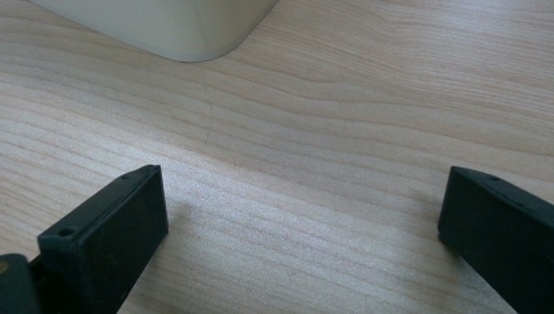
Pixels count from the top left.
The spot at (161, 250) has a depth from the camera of 9.9 centimetres.
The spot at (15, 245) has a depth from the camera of 10.1 centimetres.
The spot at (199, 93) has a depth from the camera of 13.0 centimetres.
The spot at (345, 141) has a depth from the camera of 11.8 centimetres.
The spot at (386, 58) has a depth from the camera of 13.9 centimetres.
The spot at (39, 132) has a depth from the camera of 12.1 centimetres.
